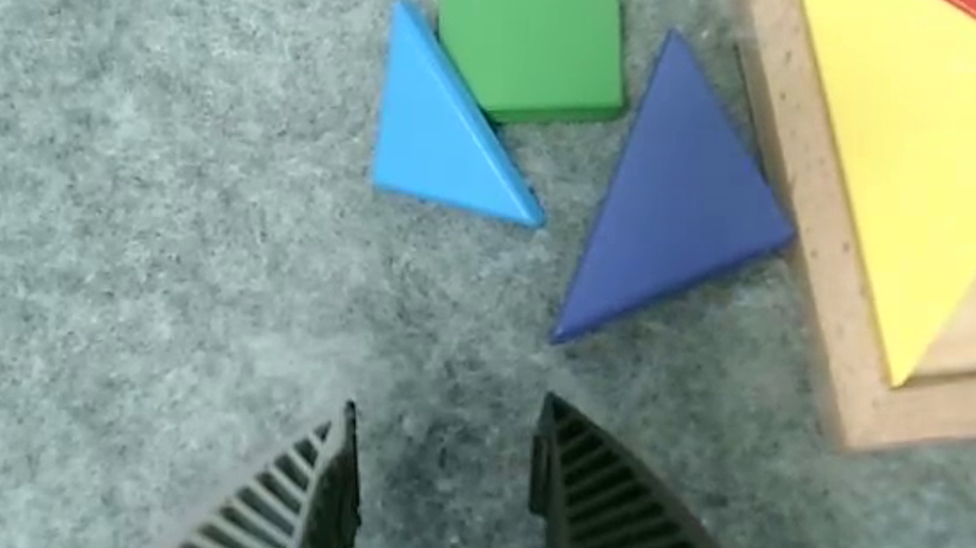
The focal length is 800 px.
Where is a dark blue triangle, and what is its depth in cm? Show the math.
Pixel: (674, 196)
Edges: (611, 185), (780, 250)
Size in the image = sqrt((780 - 611)^2 + (250 - 185)^2) = 181 px
True size: about 3.3 cm
Depth = focal length * true size / size in the image = 800 * 3.3 / 181 = 14.6 cm
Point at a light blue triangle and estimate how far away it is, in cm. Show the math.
Pixel: (441, 136)
Edges: (370, 171), (477, 106)
Size in the image = sqrt((477 - 370)^2 + (171 - 106)^2) = 125 px
True size: about 2.4 cm
Depth = focal length * true size / size in the image = 800 * 2.4 / 125 = 15.4 cm
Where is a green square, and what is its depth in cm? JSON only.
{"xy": [532, 24], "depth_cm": 15.8}
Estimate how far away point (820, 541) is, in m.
0.14
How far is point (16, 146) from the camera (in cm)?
17.1
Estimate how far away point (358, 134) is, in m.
0.17
